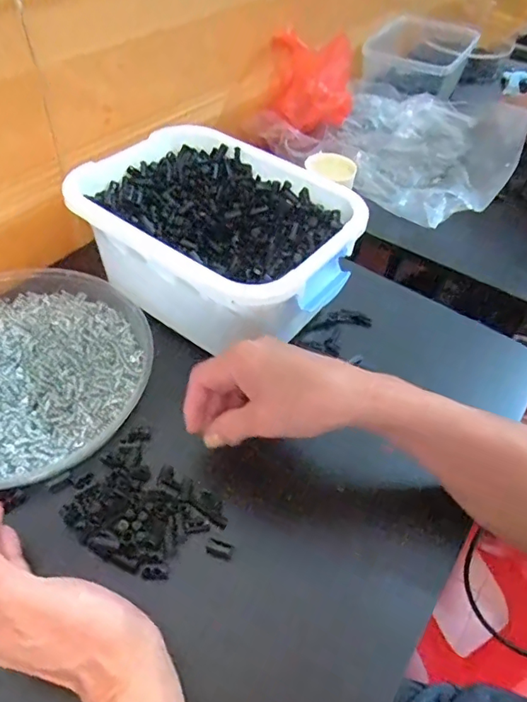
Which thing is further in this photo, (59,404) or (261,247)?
(261,247)

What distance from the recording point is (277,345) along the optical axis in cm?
36.2

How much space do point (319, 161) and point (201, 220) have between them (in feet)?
0.768

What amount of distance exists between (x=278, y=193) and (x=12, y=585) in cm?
40.7

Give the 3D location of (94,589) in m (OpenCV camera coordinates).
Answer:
(-0.093, 0.132, 0.276)

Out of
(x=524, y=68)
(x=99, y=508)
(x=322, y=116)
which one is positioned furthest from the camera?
(x=524, y=68)

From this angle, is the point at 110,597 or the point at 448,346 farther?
the point at 448,346

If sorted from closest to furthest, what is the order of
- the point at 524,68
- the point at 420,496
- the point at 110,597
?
the point at 110,597 < the point at 420,496 < the point at 524,68

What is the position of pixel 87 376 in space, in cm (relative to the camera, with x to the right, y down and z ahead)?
(-15.9, 2.3, 45.3)

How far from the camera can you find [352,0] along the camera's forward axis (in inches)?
28.78

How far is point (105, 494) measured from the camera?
1.260 ft

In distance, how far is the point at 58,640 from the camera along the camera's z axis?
0.834 feet

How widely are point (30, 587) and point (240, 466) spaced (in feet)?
0.782

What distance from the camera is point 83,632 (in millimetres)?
259

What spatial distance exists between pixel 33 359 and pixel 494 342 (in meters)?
0.459

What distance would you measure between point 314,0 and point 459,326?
540mm

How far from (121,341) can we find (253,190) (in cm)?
20.8

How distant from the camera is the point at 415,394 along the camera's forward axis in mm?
344

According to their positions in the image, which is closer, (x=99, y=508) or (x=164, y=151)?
(x=99, y=508)

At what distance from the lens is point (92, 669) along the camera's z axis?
0.261 m

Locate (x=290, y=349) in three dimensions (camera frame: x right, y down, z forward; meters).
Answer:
(0.020, -0.001, 0.364)

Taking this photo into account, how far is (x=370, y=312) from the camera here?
0.544m

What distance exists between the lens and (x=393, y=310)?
0.549 metres
